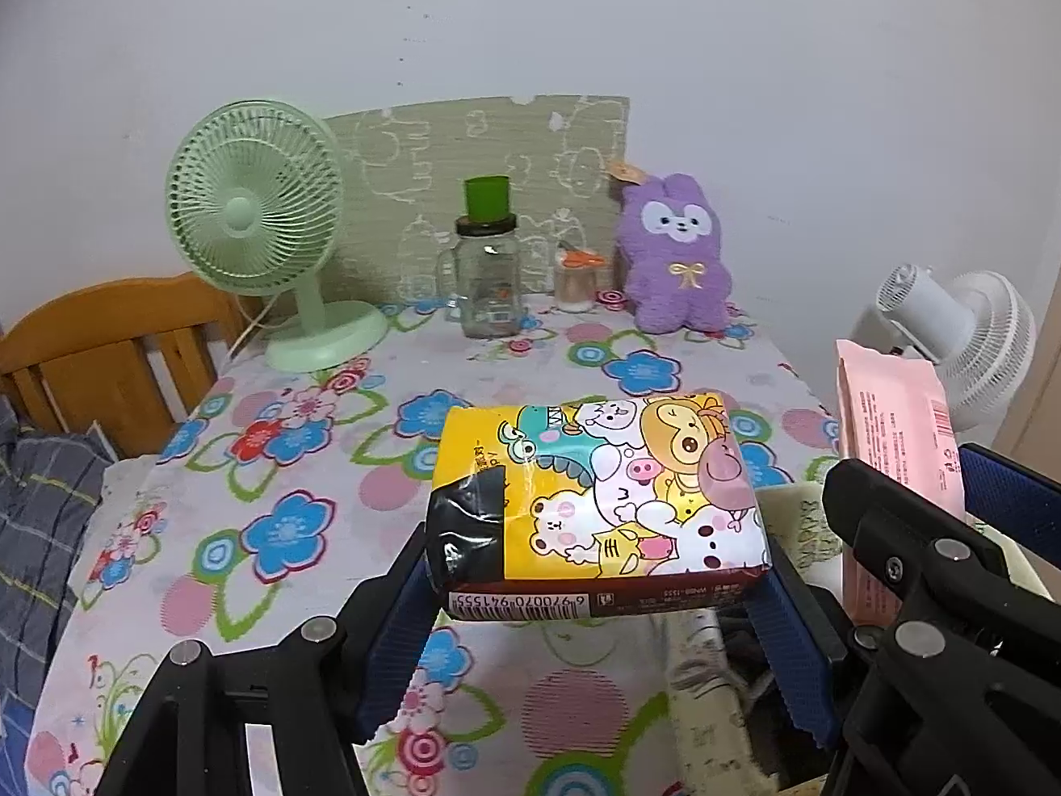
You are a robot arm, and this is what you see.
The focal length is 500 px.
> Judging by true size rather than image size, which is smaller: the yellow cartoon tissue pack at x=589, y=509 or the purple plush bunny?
The yellow cartoon tissue pack
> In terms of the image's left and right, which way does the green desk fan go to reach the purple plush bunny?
Right
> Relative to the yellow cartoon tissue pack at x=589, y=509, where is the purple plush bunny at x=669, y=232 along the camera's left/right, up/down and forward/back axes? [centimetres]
Right: 10 centimeters, up: 23 centimeters, forward: 48 centimeters
